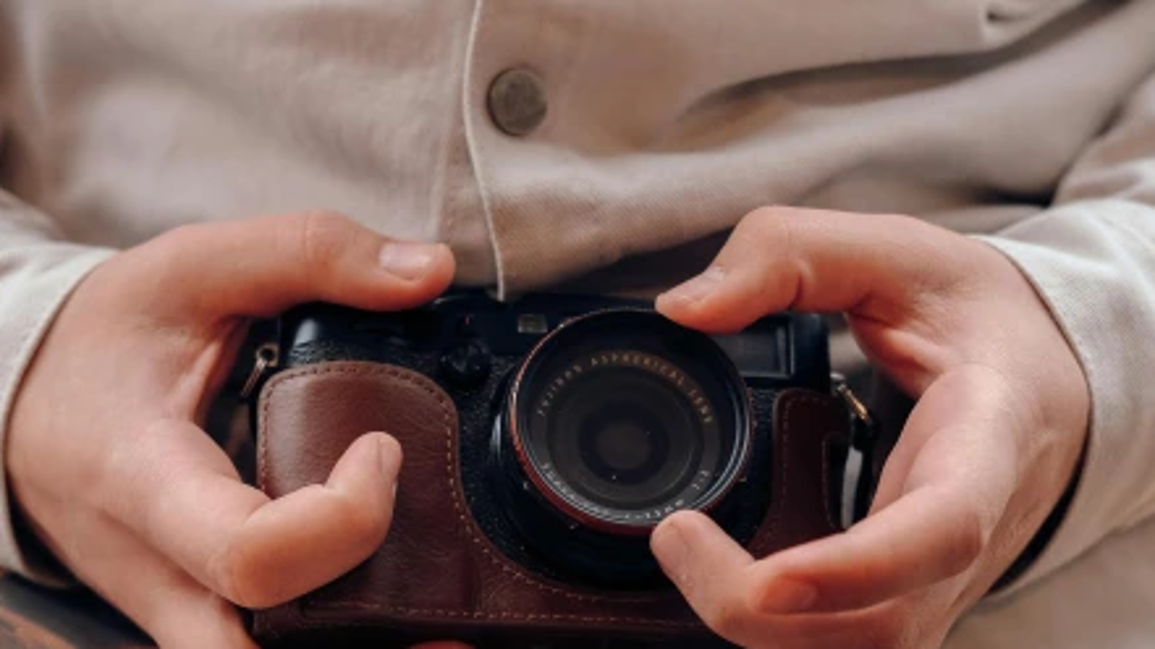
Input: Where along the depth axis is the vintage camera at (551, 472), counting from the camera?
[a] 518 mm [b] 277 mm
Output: [a]
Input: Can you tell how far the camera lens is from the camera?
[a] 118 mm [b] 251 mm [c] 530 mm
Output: [c]
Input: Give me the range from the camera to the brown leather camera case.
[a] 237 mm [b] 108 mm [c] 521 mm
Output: [c]
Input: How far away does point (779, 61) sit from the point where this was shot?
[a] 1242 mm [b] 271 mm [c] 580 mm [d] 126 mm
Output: [c]
